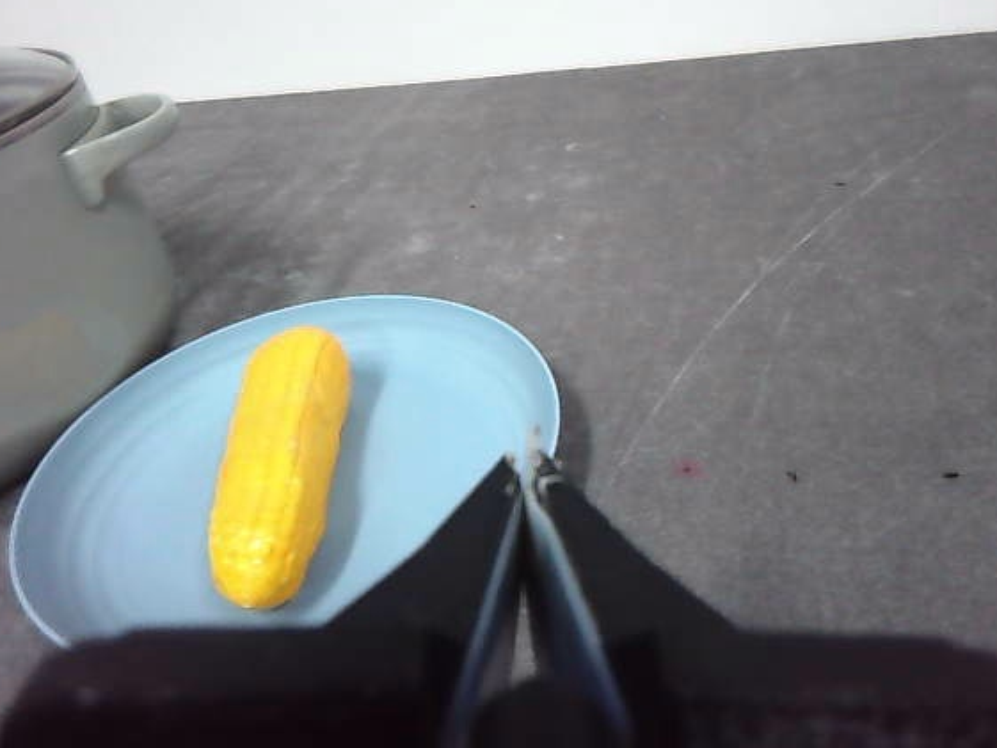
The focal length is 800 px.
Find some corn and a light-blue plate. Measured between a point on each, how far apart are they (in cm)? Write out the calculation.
Corn: pixel (276, 468), depth ≈ 27.2 cm
Light-blue plate: pixel (454, 391), depth ≈ 35.0 cm
Offset across the image ≈ 5.6 cm
Depth offset = 35.0 - 27.2 = 7.8 cm
Straight-line distance = √(offset across the image² + depth offset²) = √(5.6² + 7.8²) = 9.6 cm
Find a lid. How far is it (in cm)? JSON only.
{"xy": [11, 73], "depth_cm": 40.3}
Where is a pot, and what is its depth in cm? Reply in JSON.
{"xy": [59, 272], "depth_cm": 32.1}
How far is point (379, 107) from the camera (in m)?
0.73
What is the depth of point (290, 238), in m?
0.52
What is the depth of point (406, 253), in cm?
48.0
